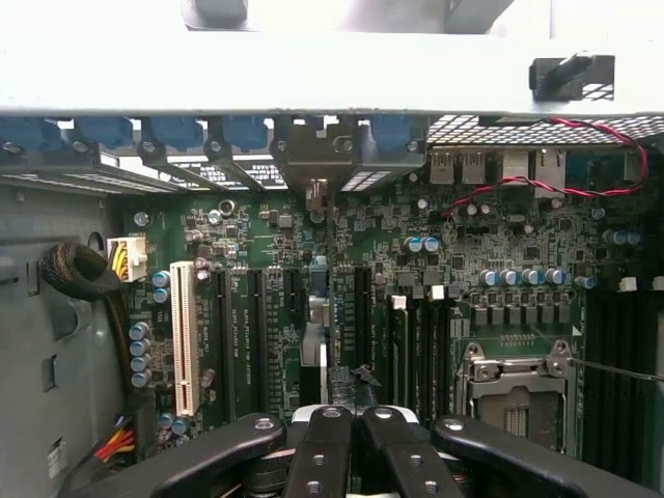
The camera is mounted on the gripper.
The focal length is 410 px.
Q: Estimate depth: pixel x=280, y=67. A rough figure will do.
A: 9 cm.
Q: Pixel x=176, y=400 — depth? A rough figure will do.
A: 23 cm.
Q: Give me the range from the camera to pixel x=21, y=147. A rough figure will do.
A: 12 cm.
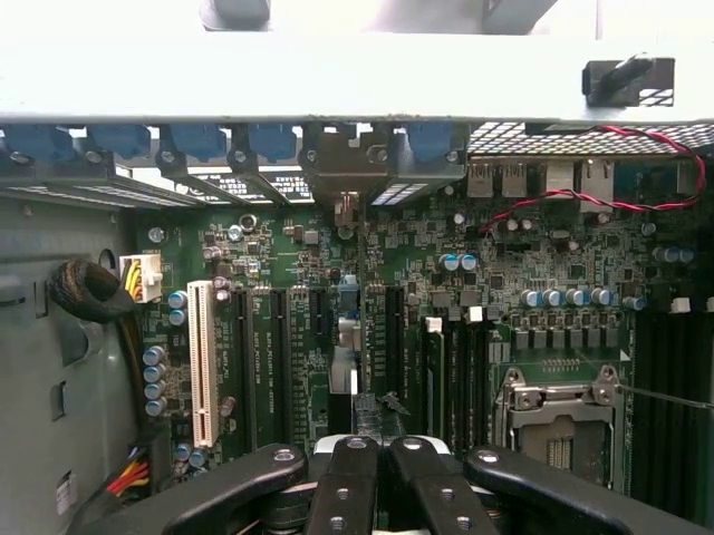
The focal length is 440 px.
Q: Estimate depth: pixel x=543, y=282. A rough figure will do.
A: 24 cm.
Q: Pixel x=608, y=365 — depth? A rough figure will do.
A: 25 cm.
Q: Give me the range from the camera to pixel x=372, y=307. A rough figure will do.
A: 24 cm.
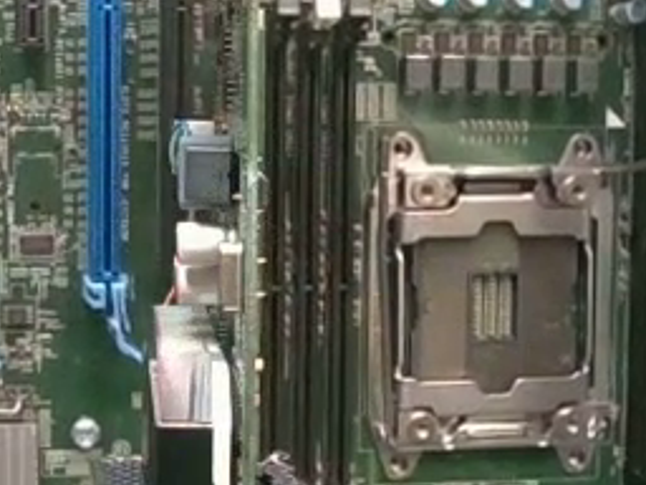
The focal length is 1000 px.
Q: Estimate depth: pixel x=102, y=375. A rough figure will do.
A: 28 cm.
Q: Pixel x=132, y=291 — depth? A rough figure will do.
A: 28 cm.
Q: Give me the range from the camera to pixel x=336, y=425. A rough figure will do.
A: 30 cm.
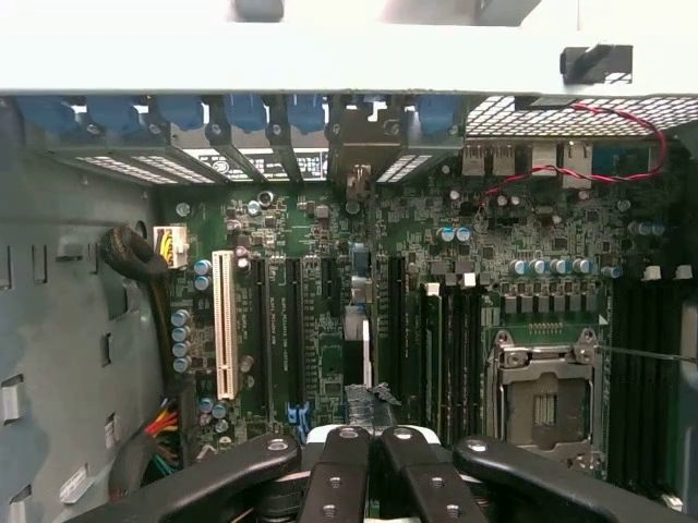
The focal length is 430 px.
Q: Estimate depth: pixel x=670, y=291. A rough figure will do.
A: 27 cm.
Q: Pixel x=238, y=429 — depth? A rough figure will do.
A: 26 cm.
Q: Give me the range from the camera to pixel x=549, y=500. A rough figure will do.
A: 9 cm.
